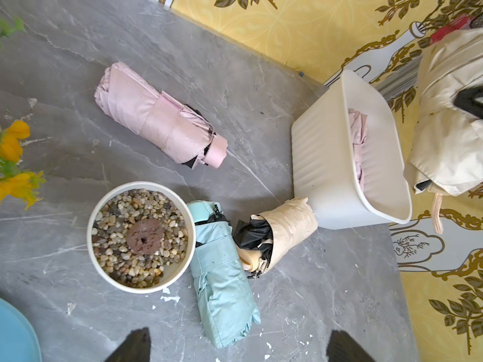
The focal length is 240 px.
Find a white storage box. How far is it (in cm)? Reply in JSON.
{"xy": [345, 206], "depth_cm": 36.6}
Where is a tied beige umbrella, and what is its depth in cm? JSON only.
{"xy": [473, 58], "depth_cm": 25.3}
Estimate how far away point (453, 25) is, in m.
0.54
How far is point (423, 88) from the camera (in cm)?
28.4
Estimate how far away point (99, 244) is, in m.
0.20
